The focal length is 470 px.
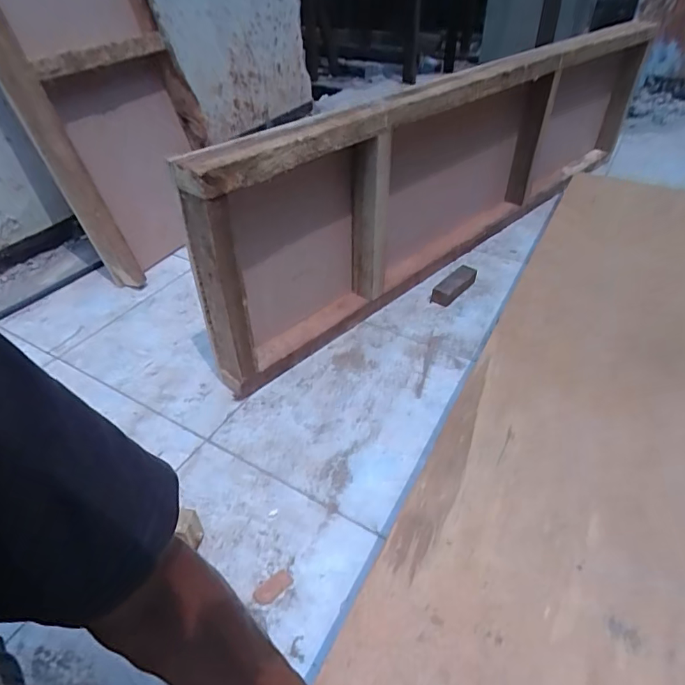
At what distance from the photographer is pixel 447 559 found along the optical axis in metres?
0.554

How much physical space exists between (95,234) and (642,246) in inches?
47.39

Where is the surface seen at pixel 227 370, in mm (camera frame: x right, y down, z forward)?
(-202, 48, 826)

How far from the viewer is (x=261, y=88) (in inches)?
74.07

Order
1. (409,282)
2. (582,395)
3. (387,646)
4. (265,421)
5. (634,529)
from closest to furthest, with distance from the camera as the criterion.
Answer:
(387,646) < (634,529) < (582,395) < (265,421) < (409,282)

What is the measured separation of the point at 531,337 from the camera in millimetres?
804

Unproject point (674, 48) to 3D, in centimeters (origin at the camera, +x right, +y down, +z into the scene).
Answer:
(151.7, -134.5, 215.9)

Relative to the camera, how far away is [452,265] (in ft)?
3.819

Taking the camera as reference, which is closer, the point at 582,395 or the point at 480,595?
the point at 480,595

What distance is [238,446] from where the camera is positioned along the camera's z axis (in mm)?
770

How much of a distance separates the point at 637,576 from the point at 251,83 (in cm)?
199.3

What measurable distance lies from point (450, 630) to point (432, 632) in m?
0.019

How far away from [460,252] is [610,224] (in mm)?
345

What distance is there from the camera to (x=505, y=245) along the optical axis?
123.6 cm

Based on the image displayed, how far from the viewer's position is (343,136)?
72.3 cm

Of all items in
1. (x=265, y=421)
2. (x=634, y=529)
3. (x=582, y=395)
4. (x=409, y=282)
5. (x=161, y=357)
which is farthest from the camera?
(x=409, y=282)

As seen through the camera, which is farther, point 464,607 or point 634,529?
point 634,529

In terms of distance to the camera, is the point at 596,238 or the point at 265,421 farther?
the point at 596,238

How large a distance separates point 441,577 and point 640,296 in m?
0.647

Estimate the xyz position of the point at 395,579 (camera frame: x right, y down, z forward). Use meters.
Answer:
(0.060, 0.271, 0.540)

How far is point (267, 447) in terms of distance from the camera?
77.1cm

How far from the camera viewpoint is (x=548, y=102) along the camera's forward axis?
1.164 meters

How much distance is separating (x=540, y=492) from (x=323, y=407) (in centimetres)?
37.2
